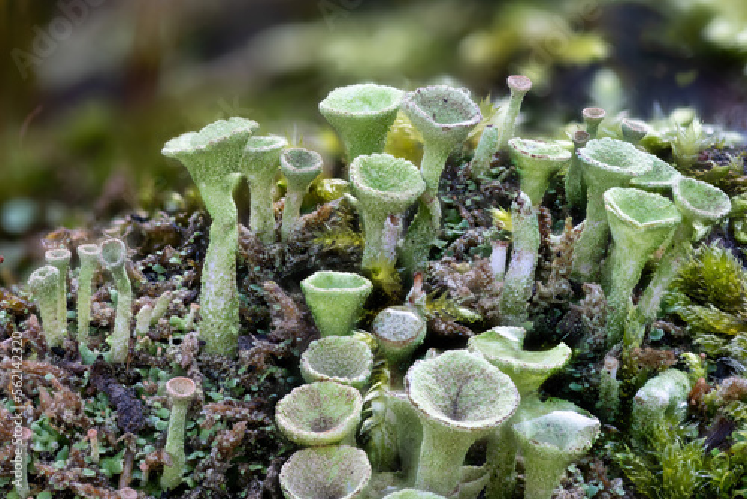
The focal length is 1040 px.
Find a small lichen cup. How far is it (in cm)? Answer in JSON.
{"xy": [224, 227], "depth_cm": 7.1}
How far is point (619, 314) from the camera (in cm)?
7.6
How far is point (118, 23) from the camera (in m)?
0.071
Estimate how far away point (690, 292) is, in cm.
8.1
